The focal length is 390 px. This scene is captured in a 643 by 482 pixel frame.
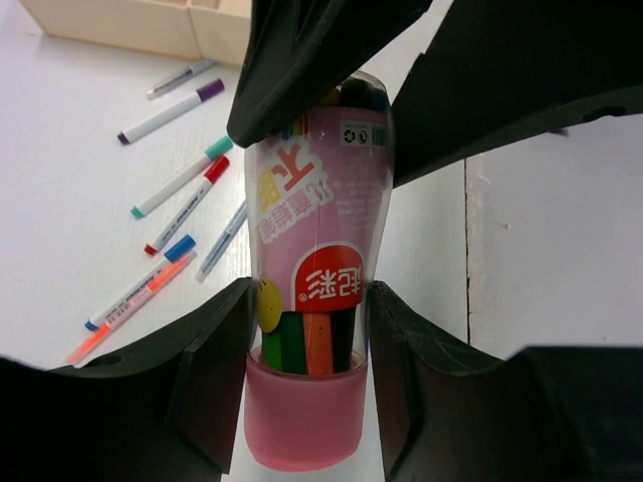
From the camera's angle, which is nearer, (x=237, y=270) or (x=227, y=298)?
(x=227, y=298)

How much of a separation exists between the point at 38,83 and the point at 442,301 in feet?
1.550

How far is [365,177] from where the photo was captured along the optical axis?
118 millimetres

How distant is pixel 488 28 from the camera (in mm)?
118

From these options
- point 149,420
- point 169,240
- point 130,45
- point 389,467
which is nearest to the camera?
point 149,420

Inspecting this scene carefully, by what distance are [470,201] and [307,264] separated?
1.183ft

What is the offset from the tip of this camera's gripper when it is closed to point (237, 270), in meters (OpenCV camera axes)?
(-0.079, 0.010, 0.237)

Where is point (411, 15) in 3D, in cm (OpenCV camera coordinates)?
(1.7, -4.3, 7.5)

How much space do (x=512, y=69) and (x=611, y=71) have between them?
25 millimetres

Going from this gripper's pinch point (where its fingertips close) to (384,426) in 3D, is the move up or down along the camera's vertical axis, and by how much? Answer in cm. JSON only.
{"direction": "down", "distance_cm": 3.3}

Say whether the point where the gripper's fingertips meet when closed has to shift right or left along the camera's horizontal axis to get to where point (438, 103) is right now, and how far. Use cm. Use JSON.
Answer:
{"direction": "right", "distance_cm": 4.4}

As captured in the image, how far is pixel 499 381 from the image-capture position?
0.042 metres

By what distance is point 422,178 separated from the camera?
0.434 meters

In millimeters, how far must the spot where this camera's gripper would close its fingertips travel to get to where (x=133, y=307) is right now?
277

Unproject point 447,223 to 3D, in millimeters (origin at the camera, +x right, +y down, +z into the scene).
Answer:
(133, -19, 427)

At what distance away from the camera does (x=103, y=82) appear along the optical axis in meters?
0.410

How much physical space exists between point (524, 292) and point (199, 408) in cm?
41.0

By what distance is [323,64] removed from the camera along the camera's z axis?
0.283 ft

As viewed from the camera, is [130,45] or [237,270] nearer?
[237,270]

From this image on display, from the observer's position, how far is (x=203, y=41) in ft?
1.296

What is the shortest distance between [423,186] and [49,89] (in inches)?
15.90

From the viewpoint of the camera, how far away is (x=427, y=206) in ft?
1.404

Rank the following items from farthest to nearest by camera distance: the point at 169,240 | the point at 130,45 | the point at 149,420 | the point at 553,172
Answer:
the point at 553,172 → the point at 130,45 → the point at 169,240 → the point at 149,420

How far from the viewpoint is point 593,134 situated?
47.5 centimetres

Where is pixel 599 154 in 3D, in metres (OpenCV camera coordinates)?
(0.330, -0.105, 0.469)

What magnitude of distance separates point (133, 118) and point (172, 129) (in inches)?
1.63
